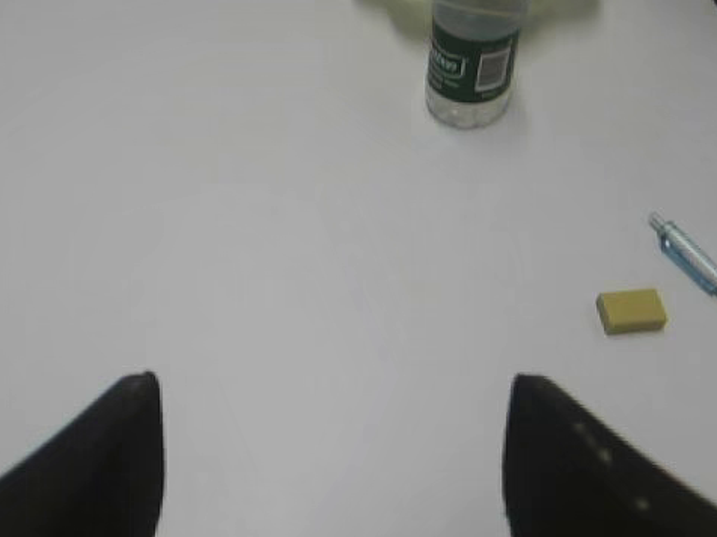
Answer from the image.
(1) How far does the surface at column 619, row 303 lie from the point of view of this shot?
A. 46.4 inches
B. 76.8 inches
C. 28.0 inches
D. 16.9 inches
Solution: D.
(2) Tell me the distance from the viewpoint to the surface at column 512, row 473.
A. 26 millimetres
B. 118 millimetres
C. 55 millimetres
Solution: B.
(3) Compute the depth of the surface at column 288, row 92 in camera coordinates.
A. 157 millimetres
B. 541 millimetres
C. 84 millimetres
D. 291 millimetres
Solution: B.
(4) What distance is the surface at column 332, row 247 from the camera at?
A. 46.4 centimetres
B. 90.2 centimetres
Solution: A.
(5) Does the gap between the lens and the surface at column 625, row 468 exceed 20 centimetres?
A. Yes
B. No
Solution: B.
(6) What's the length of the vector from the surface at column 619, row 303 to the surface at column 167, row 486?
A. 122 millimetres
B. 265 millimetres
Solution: B.
